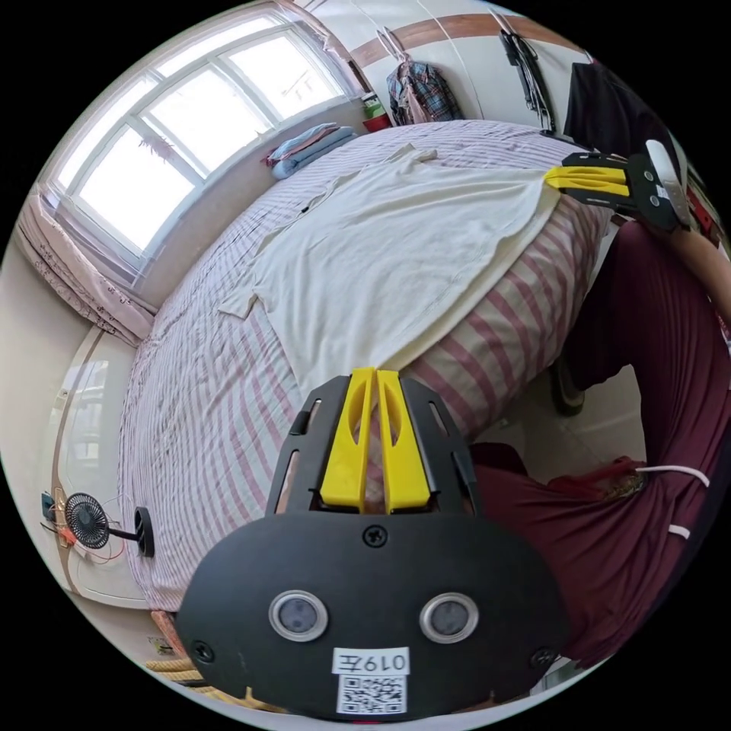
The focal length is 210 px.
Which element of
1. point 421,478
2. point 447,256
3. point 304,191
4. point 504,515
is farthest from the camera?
point 304,191

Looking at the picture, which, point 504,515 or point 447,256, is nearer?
point 504,515

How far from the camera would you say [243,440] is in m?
0.255

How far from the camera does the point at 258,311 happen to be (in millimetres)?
376

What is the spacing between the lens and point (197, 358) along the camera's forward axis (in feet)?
1.447

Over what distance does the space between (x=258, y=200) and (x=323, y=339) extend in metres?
1.541

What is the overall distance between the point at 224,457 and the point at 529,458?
0.785 meters

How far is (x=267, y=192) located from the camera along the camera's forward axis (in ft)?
3.553

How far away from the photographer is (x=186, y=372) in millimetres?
445

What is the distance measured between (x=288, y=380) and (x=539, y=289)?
31.2 cm

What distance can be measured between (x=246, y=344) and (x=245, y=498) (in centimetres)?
25.6

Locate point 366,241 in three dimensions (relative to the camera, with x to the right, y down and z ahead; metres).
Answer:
(-0.004, -0.201, 0.299)

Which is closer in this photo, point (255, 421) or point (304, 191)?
point (255, 421)

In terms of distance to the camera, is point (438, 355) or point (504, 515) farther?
point (438, 355)

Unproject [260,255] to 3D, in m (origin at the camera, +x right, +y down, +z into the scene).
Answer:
(-0.295, -0.313, 0.491)

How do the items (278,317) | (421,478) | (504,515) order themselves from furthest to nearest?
(278,317) → (504,515) → (421,478)

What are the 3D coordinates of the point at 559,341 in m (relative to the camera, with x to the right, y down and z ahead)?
(0.298, -0.046, 0.256)

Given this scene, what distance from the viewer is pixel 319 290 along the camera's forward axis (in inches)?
11.75

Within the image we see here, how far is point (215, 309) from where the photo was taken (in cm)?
51.8

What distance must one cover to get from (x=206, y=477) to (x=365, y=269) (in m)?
0.401

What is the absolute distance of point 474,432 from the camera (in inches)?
9.01

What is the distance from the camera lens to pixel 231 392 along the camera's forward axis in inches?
12.48

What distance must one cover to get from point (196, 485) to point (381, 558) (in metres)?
0.407
